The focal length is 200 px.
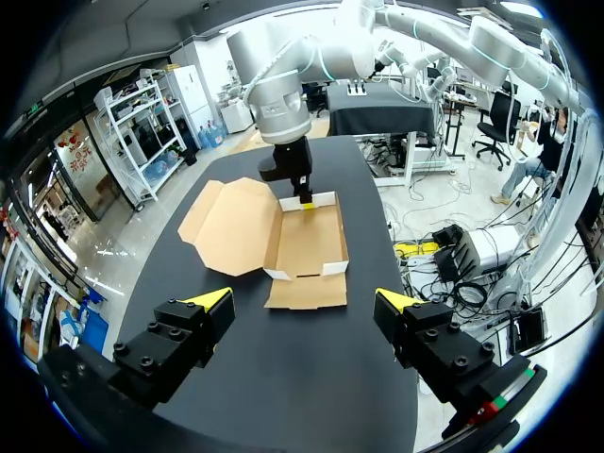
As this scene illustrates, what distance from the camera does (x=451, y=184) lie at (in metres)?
1.544

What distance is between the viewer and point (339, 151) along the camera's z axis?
0.687 meters

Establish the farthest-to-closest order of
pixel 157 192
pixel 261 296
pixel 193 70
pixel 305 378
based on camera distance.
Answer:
pixel 193 70, pixel 157 192, pixel 261 296, pixel 305 378

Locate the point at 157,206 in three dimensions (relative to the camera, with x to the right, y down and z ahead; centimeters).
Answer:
(-218.1, -22.6, 238.0)

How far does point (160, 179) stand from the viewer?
2.646 m

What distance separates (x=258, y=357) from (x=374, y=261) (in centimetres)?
27.3

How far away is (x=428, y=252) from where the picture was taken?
41.39 inches

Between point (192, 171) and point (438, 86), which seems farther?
point (192, 171)

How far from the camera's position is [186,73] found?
2.778 metres

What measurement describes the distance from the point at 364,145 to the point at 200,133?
10.344 ft

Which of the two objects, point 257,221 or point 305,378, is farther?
point 257,221

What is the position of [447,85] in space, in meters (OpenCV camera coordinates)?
(1.204, -1.139, 1.037)

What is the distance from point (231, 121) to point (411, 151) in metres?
3.506

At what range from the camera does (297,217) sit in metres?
0.479

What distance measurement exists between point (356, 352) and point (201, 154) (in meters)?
4.071

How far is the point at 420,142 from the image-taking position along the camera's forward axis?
4.849 feet

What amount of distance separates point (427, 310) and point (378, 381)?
0.249m

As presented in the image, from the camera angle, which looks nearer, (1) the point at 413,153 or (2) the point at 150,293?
(2) the point at 150,293

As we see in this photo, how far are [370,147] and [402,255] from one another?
1.440 metres

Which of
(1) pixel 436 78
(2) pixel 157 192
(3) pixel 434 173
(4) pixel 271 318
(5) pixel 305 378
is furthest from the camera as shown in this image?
(2) pixel 157 192

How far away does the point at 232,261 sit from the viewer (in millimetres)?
327

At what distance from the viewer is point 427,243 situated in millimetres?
1125

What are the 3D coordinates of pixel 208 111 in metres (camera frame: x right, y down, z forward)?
(-2.178, -2.497, 3.669)
